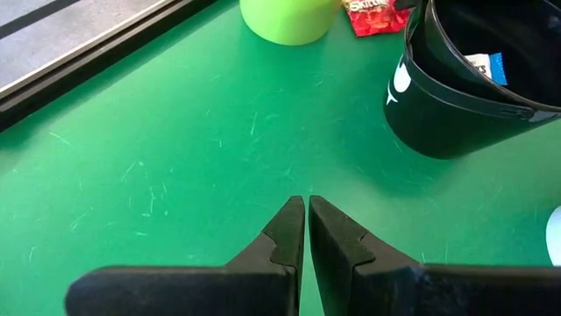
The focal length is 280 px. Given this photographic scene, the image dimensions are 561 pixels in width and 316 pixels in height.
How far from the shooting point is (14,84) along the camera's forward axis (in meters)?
0.249

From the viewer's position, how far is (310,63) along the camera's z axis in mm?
316

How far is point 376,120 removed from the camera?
0.972 ft

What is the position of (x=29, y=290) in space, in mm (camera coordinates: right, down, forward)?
(-184, 94, 205)

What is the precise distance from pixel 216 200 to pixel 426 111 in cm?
19.2

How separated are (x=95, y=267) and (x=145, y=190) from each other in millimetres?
68

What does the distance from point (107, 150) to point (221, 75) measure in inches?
5.11

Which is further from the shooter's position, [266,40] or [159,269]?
[266,40]

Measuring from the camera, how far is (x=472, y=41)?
28.7cm

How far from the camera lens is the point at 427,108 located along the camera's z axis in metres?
0.231

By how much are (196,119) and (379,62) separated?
215 millimetres

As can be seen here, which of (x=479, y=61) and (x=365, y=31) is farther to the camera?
(x=365, y=31)

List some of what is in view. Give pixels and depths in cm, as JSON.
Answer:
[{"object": "black bucket", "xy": [455, 92], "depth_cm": 19.3}]

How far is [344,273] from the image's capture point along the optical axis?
0.064 metres

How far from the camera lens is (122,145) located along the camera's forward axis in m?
0.255

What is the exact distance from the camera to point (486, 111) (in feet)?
0.628

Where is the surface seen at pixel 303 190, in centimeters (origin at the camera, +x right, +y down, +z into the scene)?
(1.9, 2.7, 25.7)

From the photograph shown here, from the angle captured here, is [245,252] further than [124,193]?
No
